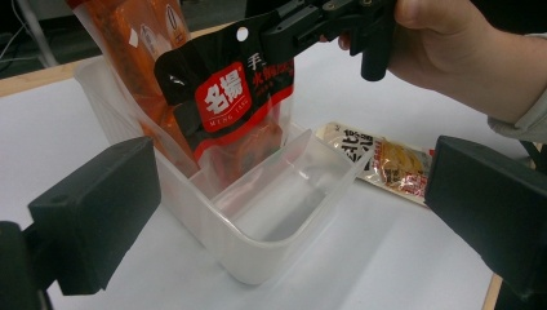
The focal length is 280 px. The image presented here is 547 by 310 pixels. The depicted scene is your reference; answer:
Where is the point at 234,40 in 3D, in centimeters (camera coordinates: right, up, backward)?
(-2.3, 6.6, -16.0)

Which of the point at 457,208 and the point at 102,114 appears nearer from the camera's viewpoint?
the point at 457,208

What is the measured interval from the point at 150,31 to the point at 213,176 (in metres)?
0.111

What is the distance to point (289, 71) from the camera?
20.6cm

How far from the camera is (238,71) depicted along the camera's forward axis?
0.171 metres

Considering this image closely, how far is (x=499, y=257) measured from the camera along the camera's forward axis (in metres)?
0.063

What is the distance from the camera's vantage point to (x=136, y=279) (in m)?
0.211

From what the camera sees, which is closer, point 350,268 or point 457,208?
point 457,208

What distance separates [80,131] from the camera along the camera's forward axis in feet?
1.017

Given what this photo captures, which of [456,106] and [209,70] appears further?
[456,106]

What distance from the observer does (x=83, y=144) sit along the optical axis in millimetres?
298

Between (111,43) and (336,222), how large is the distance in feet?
0.749

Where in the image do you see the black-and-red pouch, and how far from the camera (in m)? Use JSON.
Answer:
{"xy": [226, 97], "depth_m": 0.176}

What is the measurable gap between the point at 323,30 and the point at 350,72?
327 mm

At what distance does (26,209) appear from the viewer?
239mm

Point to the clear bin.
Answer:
[258,238]

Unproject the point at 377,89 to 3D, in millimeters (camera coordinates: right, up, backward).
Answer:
(169, 107, -456)

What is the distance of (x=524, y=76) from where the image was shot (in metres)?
0.229

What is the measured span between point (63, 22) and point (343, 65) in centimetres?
203.2
